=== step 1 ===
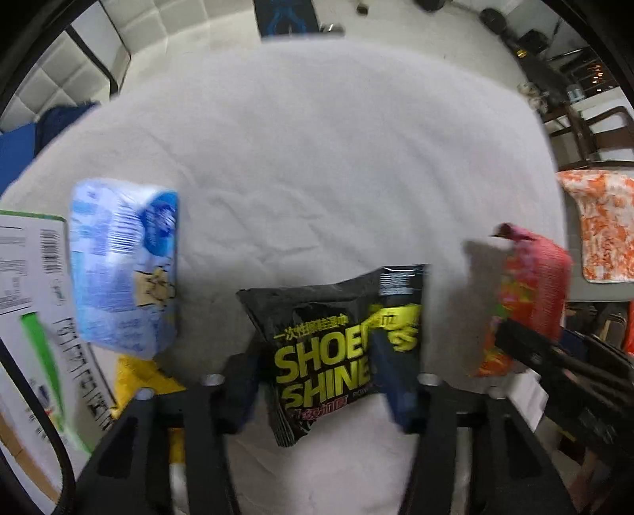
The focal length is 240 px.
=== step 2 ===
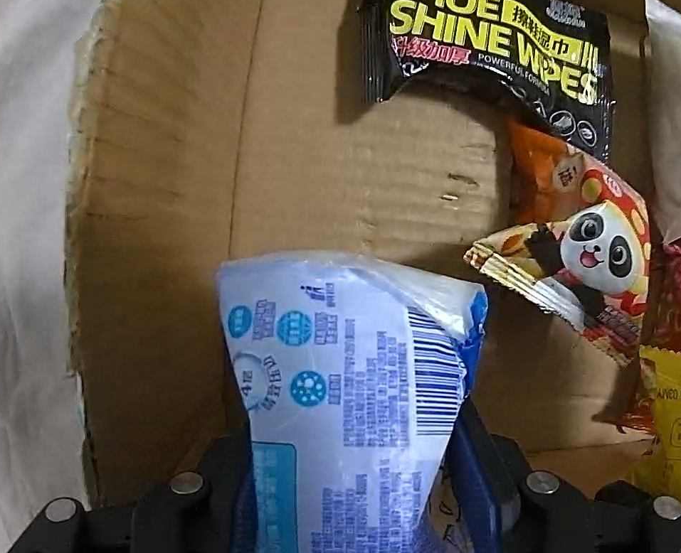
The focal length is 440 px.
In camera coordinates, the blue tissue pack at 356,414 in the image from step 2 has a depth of 8.0 centimetres.
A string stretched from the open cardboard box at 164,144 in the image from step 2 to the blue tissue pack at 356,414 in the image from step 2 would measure 8.4 centimetres.
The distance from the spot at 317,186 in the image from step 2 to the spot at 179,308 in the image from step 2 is 7.8 centimetres.
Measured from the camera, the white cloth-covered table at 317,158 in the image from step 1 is 14.4 centimetres away.
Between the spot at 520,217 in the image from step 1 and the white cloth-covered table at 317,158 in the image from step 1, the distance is 19.8 centimetres.
